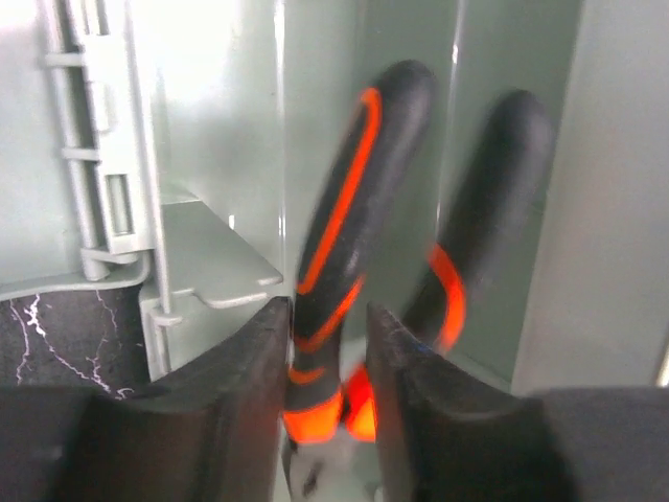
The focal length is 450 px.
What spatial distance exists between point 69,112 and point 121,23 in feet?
0.079

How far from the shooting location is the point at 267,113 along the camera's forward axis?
0.737 ft

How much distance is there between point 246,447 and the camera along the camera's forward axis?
6.9 cm

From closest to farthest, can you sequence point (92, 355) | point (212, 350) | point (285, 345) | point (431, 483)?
point (431, 483) < point (212, 350) < point (285, 345) < point (92, 355)

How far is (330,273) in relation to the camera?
113 millimetres

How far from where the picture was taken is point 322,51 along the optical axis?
22.9cm

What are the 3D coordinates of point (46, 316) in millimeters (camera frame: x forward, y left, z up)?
(201, 130, -30)

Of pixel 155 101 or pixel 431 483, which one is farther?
pixel 155 101

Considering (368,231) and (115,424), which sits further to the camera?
(368,231)

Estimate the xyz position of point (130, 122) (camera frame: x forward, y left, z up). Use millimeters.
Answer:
(111, 51, 32)

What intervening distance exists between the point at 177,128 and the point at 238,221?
0.053 metres

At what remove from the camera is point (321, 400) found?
0.390 feet

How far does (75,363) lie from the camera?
0.214m

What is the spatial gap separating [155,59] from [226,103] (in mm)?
35

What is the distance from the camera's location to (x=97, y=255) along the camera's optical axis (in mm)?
112

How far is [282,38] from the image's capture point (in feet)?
0.705

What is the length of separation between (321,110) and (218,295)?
0.147 meters

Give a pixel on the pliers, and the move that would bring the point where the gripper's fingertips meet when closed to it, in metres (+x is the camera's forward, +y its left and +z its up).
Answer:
(341, 199), offset (-0.040, -0.005, 0.032)
